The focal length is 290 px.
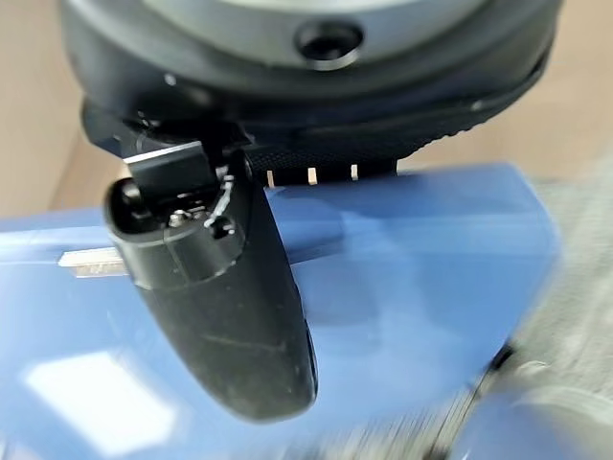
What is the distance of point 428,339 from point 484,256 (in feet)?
0.134

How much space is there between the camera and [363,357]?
0.379 ft

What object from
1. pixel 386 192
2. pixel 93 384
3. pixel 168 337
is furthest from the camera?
pixel 93 384

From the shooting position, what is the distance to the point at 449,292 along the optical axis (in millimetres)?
96

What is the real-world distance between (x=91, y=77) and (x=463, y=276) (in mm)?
102

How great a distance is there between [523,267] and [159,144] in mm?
105

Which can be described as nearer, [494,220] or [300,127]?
[300,127]

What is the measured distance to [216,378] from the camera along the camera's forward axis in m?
0.068

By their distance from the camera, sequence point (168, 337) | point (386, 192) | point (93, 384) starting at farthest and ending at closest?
point (93, 384)
point (386, 192)
point (168, 337)

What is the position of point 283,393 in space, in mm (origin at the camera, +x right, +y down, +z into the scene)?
(-5, 38, 72)

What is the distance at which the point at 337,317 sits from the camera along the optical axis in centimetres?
10.1

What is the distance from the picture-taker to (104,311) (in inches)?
3.99

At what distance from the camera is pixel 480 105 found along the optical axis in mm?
47

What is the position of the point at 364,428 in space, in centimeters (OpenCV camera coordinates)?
(3.1, 10.0, 15.4)

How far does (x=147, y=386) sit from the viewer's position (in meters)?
0.132

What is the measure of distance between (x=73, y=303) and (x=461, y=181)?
134mm

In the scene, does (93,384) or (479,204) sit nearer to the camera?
(479,204)

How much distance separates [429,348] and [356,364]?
1.16 inches

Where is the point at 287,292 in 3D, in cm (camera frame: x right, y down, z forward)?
(-0.4, 1.2, 6.3)

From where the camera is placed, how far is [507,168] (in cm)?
8.9

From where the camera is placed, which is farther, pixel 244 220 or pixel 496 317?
pixel 496 317

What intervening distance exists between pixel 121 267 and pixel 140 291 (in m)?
0.041

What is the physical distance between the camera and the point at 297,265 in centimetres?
8.6
